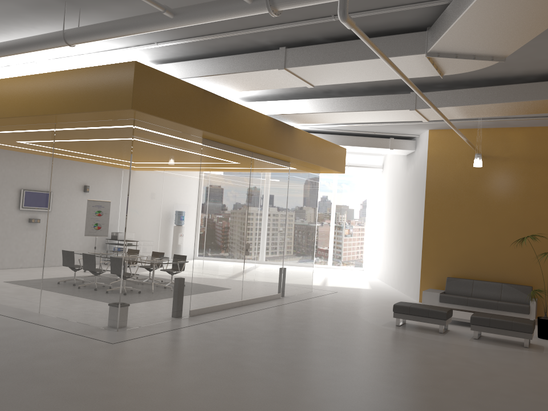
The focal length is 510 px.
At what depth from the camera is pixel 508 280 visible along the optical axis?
39.6ft

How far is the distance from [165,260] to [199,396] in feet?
12.1

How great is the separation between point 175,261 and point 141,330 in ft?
4.46

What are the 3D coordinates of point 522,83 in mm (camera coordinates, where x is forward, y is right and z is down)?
(8185, 4030, -1983)

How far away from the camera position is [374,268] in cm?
1888

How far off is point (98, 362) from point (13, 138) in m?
5.24

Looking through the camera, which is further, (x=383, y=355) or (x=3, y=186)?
(x=3, y=186)

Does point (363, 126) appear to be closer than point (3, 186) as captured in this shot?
No

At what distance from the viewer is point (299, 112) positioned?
10.2m

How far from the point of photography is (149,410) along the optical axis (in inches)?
188

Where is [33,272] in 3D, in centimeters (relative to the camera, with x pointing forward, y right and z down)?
(881, -417, 117)

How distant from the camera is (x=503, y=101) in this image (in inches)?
327

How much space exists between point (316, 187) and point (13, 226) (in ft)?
24.4

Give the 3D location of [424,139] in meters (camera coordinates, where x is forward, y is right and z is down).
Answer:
(13.56, 4.04, -1.76)

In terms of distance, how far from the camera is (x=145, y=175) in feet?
26.6

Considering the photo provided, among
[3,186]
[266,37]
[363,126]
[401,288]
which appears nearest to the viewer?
[266,37]

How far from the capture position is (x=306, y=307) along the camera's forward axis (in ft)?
36.4

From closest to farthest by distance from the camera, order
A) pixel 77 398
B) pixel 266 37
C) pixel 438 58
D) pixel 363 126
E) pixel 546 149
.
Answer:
pixel 77 398
pixel 438 58
pixel 266 37
pixel 546 149
pixel 363 126

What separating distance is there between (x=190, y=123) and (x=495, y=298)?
815cm

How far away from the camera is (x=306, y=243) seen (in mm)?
13271

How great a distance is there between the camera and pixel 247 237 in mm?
10799

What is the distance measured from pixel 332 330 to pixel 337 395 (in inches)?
132

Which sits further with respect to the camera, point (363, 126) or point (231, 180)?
point (363, 126)
